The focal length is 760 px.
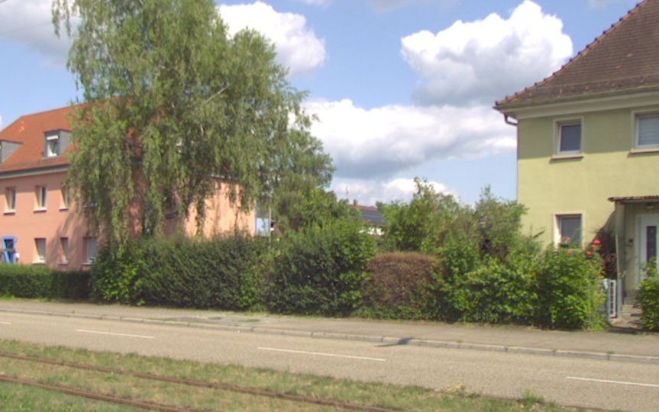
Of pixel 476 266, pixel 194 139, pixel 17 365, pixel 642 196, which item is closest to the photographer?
pixel 17 365

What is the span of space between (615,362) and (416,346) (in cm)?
473

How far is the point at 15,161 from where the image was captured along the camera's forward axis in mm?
44690

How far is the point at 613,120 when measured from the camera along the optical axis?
23.7 metres

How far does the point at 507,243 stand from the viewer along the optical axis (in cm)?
2359

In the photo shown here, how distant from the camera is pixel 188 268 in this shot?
89.2 feet

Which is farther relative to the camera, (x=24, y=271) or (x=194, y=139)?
(x=24, y=271)

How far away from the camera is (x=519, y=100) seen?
25069mm

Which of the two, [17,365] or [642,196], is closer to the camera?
[17,365]

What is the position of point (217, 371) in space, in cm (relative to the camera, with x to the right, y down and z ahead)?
(-191, 273, 1272)

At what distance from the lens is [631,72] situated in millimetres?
24188

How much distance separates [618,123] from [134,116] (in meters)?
16.7

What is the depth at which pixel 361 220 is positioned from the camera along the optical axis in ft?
89.6

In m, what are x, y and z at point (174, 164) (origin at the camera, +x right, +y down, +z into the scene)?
(-5.78, -1.50, 27.95)

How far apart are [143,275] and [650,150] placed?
1740 cm

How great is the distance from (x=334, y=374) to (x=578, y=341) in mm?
8986

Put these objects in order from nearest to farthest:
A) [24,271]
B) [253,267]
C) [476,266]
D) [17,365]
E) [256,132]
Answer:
[17,365]
[476,266]
[253,267]
[256,132]
[24,271]

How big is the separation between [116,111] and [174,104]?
225cm

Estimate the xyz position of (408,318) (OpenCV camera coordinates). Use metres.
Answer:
(2.23, 3.18, 22.29)

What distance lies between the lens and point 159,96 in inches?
1086

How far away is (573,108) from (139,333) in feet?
47.9

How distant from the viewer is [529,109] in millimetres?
24603
